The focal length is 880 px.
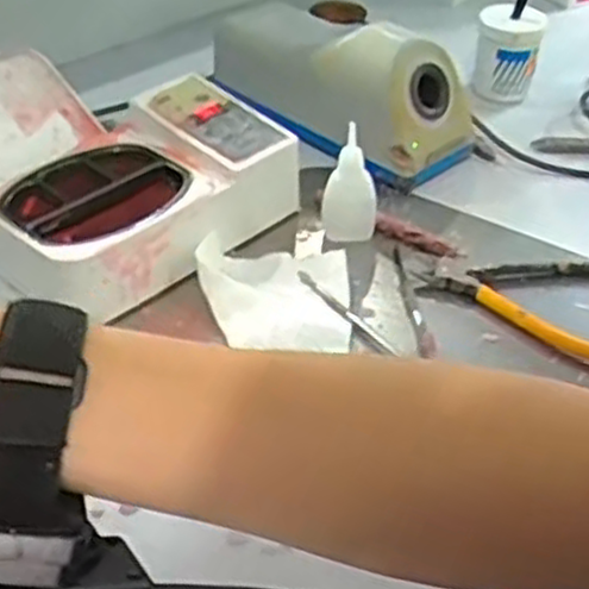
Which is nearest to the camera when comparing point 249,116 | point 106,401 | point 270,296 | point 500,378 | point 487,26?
point 106,401

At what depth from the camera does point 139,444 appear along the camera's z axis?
0.837ft

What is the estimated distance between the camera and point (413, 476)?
0.27 metres

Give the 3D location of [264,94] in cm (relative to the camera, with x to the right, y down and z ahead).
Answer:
(-2.4, -16.2, 71.8)

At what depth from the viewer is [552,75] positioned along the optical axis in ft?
2.63

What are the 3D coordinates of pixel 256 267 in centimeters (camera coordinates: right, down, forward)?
(-2.5, -1.8, 57.5)

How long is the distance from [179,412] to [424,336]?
0.956 feet

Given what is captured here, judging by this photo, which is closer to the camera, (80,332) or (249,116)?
(80,332)

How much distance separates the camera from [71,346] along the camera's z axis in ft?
0.82

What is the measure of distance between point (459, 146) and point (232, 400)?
474 millimetres

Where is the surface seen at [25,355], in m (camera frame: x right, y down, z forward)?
(-0.074, 0.017, 0.246)

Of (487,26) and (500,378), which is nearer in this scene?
(500,378)

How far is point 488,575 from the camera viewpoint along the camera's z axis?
28.0cm

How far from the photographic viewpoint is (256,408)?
26.0 cm

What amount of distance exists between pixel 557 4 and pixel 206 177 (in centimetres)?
62.7

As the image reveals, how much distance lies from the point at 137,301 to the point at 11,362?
30.5 centimetres

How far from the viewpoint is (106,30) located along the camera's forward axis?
60.26 inches

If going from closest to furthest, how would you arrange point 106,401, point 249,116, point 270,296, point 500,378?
point 106,401
point 500,378
point 270,296
point 249,116

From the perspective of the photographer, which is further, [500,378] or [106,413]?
[500,378]

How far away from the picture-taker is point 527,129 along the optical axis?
74.5cm

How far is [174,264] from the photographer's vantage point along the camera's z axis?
0.56 m

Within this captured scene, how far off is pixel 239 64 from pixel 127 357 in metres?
0.51

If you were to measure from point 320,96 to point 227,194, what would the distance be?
5.30 inches
